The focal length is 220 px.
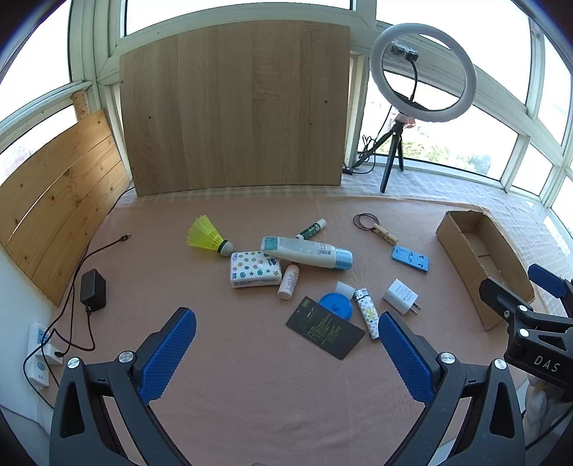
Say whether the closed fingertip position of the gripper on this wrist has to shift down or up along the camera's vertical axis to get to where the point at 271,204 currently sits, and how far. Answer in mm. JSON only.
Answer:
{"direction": "up", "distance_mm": 120}

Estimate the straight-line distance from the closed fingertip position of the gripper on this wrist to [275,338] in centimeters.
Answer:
17.1

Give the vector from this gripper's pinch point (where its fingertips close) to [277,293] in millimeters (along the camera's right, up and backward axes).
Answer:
(-16, -39, -192)

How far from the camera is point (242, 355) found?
256 millimetres

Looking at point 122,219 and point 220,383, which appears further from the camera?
point 122,219

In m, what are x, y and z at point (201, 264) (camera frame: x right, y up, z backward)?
(-0.146, -0.034, -0.355)

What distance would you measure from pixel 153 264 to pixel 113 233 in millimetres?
186

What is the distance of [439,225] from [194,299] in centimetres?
49.8

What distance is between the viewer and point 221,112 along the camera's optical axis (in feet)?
1.327

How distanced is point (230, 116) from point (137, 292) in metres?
0.399

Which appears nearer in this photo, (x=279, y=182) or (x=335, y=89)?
(x=335, y=89)

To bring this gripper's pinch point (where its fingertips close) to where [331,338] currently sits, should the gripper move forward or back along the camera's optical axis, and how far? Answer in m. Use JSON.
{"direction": "forward", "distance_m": 0.136}

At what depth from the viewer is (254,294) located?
1.047ft

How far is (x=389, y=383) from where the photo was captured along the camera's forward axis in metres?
0.225

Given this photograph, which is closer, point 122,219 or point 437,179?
point 122,219

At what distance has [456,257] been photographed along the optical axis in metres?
0.346

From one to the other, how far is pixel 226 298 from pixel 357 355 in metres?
0.204

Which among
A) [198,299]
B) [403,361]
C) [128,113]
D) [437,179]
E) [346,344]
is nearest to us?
[403,361]

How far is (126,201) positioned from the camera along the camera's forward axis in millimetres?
489

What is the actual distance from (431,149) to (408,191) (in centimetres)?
27.6

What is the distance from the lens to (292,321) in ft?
0.943

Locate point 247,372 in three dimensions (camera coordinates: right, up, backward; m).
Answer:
(-0.051, -0.161, -0.240)

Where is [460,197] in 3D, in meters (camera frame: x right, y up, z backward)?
(0.566, 0.152, -0.547)

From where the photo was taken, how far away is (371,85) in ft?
1.437

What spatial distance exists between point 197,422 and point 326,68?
64.9cm

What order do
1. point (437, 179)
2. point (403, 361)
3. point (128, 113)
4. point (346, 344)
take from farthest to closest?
1. point (437, 179)
2. point (128, 113)
3. point (346, 344)
4. point (403, 361)

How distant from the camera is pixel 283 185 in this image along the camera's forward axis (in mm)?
523
